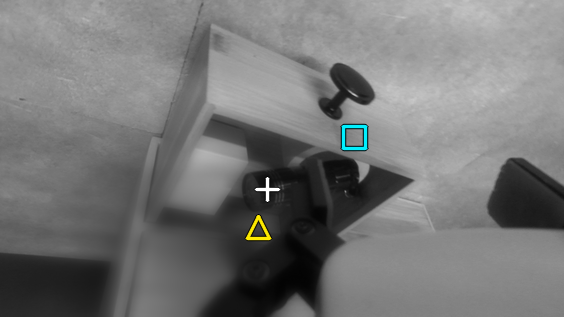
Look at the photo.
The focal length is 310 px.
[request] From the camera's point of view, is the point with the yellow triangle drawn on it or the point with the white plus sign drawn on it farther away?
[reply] the point with the yellow triangle drawn on it
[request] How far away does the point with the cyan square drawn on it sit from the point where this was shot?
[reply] 19.0 cm
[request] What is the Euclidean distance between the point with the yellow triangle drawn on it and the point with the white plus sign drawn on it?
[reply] 14.8 cm
